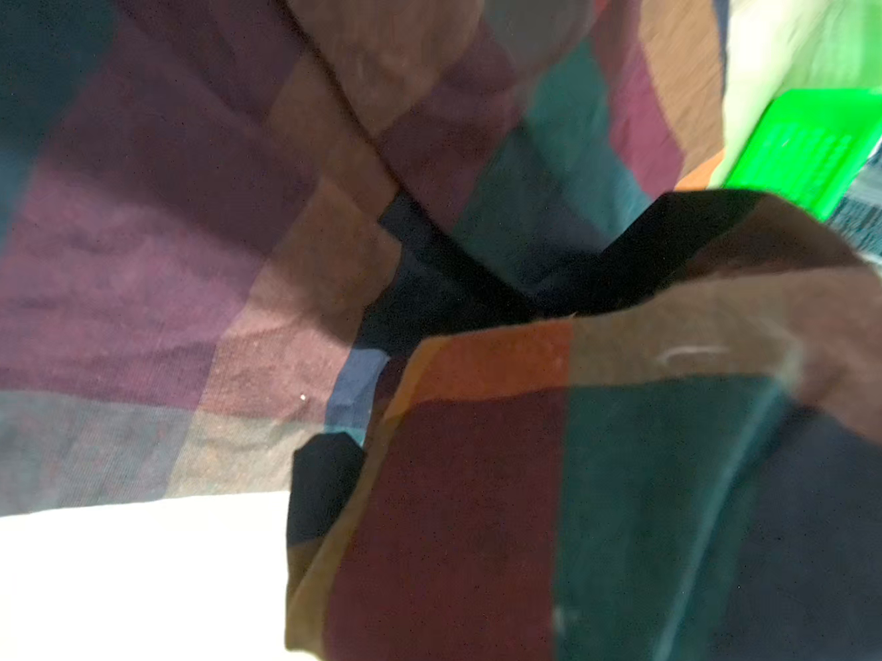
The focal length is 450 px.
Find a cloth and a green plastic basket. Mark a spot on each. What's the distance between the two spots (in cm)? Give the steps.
Cloth: at (164, 208), depth: about 9.6 cm
Green plastic basket: at (819, 131), depth: about 43.4 cm
Offset across the image: about 47.3 cm
Depth offset = 43.4 - 9.6 = 33.8 cm
Total distance = sqrt(offset across the image^2 + depth offset^2) = sqrt(47.3^2 + 33.8^2) = 58.1 cm
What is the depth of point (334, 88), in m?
0.113
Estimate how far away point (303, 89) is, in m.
0.108
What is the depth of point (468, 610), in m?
0.072
